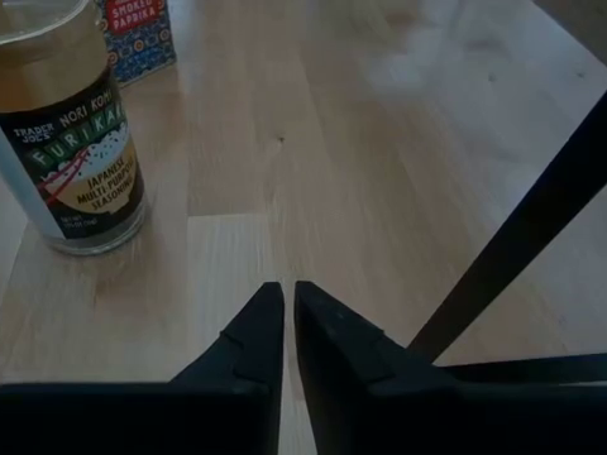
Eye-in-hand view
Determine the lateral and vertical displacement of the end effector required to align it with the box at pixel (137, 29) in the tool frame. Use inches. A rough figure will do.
4 inches left / 3 inches up
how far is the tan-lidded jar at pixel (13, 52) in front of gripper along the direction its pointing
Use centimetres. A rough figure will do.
5 centimetres
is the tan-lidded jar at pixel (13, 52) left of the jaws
yes
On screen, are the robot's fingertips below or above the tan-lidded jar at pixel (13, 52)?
below
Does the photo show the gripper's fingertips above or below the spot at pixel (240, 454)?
above
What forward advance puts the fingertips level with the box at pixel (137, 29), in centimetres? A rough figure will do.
22 centimetres
